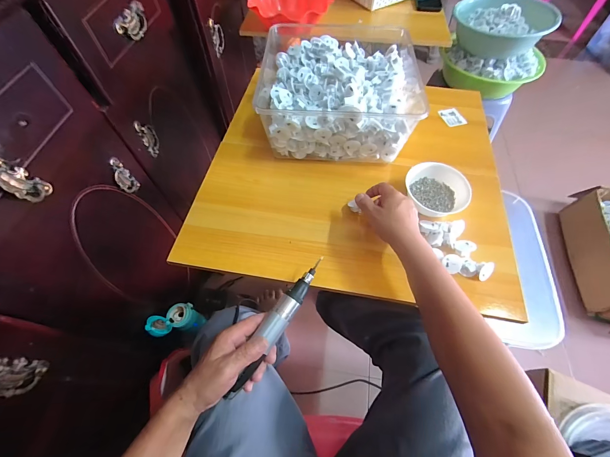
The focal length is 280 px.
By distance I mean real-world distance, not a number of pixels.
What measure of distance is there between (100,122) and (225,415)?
507mm

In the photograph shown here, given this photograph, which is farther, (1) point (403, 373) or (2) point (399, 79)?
(2) point (399, 79)

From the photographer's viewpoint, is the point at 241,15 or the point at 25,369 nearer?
the point at 25,369

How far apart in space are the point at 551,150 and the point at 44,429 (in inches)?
88.49

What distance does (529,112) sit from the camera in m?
1.574

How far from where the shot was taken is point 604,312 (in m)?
0.826

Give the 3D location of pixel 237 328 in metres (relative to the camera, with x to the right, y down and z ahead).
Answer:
(-0.093, 0.139, 0.394)

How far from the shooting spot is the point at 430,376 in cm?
43.0

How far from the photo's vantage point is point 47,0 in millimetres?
359

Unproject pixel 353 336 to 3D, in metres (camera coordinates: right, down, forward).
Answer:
(0.107, 0.236, 0.618)

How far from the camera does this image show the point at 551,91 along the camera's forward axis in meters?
1.487

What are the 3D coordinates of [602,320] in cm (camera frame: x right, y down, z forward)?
(87.3, 27.0, 83.3)

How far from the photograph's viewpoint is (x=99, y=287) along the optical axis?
0.516m

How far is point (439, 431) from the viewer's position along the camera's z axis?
404mm

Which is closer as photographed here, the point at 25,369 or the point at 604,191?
the point at 25,369

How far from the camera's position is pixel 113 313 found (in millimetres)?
554

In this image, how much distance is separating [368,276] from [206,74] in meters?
0.667

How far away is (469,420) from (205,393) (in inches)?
11.81

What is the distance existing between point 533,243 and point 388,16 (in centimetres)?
76.2

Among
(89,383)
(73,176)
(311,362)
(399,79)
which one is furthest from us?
(311,362)

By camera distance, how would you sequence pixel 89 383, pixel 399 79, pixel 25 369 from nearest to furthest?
pixel 25 369, pixel 89 383, pixel 399 79

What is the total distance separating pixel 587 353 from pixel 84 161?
1.436 metres

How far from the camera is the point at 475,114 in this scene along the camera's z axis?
660 mm
